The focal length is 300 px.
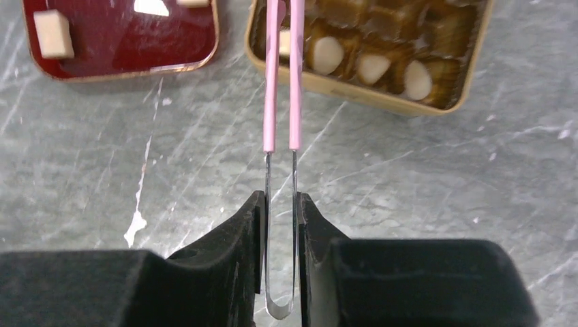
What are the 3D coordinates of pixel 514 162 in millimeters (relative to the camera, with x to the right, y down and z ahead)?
(225, 0, 298)

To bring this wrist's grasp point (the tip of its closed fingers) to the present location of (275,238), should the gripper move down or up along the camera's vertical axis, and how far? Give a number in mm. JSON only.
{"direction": "down", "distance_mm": 58}

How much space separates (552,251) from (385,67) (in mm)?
265

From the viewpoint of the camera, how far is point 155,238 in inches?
11.75

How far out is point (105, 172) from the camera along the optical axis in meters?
0.291

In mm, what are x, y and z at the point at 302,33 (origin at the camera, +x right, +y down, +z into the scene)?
(4, -66, 151)

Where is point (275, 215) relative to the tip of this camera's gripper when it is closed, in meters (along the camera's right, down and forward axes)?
(-0.014, 0.035, 0.149)

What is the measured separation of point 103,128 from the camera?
0.287m

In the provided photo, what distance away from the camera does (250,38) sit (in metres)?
0.230

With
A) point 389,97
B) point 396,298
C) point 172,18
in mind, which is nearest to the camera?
point 396,298

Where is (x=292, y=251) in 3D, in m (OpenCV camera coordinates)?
(-0.002, 0.091, 0.302)

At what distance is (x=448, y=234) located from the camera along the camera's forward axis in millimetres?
304

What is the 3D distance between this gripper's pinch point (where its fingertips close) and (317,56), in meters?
0.148

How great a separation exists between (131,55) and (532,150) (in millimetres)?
408

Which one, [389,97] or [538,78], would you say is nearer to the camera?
[389,97]

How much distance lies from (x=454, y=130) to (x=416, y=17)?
0.120 metres

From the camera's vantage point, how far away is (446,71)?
0.254m

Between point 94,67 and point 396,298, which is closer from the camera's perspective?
point 396,298

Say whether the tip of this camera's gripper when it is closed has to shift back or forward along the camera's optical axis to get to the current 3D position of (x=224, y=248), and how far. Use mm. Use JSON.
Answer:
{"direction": "back", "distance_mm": 71}

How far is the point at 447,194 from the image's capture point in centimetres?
30.0

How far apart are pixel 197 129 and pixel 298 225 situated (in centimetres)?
21.9

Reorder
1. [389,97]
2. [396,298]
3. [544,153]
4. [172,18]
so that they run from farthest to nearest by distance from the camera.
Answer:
[544,153]
[172,18]
[389,97]
[396,298]

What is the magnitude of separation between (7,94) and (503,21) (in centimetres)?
48.6

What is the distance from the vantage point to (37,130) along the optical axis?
0.286 meters

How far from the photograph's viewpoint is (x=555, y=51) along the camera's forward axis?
28.9 cm

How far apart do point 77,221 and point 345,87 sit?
0.292 m
